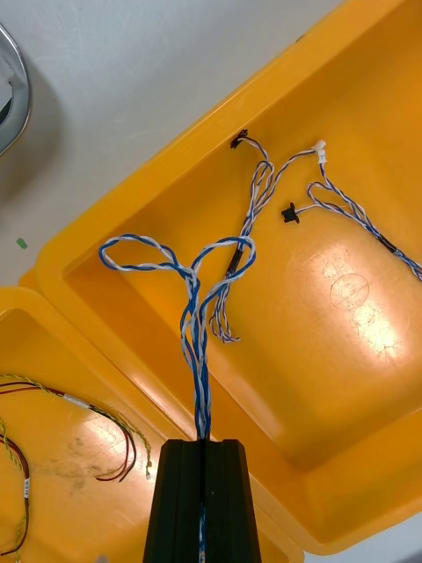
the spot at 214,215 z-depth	25.1 centimetres
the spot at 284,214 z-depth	24.9 centimetres
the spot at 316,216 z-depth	25.4 centimetres
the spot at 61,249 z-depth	18.8 centimetres
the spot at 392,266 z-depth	27.1 centimetres
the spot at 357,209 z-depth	25.0 centimetres
